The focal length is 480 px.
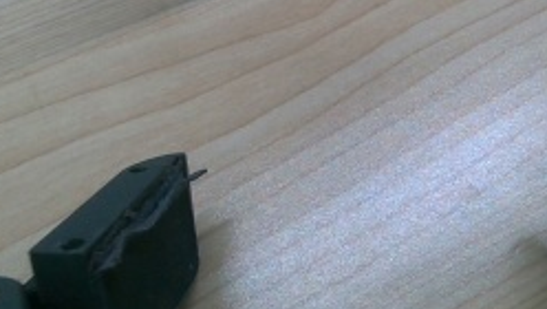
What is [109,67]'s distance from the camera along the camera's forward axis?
13.2 centimetres

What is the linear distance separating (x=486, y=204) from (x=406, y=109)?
0.030 metres

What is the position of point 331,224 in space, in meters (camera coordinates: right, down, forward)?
(0.013, 0.015, 0.104)

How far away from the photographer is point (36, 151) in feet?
0.399

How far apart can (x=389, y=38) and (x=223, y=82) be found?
45mm

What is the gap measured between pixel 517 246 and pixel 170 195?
7.2 centimetres

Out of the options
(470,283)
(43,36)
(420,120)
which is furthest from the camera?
(43,36)

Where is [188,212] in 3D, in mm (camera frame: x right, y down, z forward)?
(-15, 10, 87)

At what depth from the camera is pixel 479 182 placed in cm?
10.4

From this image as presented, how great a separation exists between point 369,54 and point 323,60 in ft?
0.041

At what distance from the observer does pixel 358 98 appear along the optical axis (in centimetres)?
11.9

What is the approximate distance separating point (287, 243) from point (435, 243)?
32mm

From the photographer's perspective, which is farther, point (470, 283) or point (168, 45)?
point (168, 45)

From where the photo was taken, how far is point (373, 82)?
0.121 meters

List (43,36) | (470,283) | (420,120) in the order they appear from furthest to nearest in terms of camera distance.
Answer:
(43,36), (420,120), (470,283)

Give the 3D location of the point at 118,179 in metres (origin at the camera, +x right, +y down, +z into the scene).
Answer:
(-0.025, 0.004, 0.082)

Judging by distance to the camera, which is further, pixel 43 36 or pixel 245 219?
pixel 43 36

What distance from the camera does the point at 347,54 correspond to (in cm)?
12.6

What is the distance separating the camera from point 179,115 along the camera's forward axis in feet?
0.401

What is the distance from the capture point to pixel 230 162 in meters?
0.114

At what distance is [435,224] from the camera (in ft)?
0.331

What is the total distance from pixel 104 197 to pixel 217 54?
2.57 inches

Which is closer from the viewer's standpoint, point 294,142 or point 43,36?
point 294,142
